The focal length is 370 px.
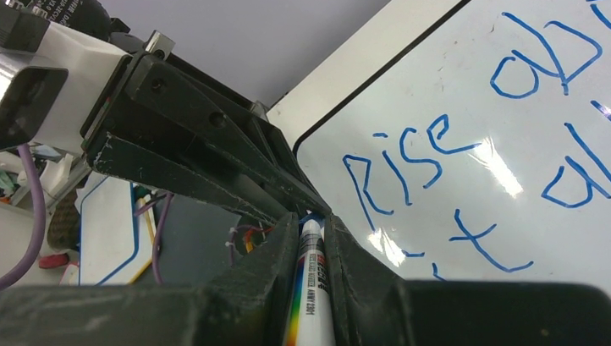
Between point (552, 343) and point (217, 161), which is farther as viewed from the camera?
point (217, 161)

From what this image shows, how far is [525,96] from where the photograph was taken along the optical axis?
30.4 centimetres

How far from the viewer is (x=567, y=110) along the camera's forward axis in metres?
0.293

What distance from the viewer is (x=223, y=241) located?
2.203 ft

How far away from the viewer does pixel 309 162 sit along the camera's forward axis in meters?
0.373

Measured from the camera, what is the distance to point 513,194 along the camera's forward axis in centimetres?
30.7

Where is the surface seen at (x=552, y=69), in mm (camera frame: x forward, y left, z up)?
(297, -206, 86)

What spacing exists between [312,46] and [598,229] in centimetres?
61.4

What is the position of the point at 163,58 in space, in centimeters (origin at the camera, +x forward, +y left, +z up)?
(19.4, 7.4, 6.0)

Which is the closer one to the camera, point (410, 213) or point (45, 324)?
point (45, 324)

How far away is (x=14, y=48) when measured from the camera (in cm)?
15.0

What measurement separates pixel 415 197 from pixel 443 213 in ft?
0.091

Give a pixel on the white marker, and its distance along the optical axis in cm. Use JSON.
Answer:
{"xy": [307, 313], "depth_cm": 8.1}

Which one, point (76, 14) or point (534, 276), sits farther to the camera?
point (534, 276)

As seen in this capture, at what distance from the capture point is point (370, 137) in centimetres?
35.1

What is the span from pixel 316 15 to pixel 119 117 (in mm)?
616

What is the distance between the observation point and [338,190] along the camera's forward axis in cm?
36.3

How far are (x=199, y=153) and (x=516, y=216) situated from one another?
262mm
